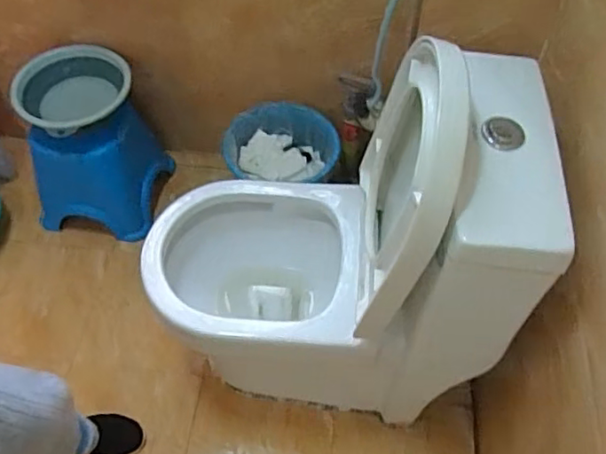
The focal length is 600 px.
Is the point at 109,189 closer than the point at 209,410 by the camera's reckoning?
No

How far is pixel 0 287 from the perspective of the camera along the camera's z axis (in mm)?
1497

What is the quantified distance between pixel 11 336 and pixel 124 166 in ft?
1.564

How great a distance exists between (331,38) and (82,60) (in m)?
0.589

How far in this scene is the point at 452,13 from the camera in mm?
1041

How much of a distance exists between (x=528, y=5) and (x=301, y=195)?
20.65 inches

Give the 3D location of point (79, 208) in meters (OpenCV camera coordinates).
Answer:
(-0.565, -0.046, 1.530)

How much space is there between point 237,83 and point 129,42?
27.9 cm

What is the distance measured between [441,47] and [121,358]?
1.046 m

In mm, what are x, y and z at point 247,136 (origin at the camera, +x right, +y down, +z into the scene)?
(-138, -225, 1481)

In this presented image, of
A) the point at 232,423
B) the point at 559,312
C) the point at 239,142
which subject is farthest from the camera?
the point at 239,142

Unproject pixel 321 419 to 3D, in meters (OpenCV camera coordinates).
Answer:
(0.041, 0.419, 1.299)

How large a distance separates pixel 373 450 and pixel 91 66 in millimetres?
1080

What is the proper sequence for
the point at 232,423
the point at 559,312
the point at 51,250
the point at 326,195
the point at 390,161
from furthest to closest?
the point at 51,250, the point at 232,423, the point at 326,195, the point at 390,161, the point at 559,312

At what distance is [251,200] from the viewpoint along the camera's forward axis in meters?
1.172

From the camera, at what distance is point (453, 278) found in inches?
30.95

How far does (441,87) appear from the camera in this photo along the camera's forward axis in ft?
2.629

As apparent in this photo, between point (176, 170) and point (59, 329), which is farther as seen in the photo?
point (176, 170)

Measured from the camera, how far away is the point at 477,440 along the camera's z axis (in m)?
1.266

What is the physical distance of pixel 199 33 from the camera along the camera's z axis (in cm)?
144.2

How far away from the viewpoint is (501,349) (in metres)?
0.923

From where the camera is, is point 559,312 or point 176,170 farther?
point 176,170

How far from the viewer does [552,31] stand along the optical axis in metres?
1.013
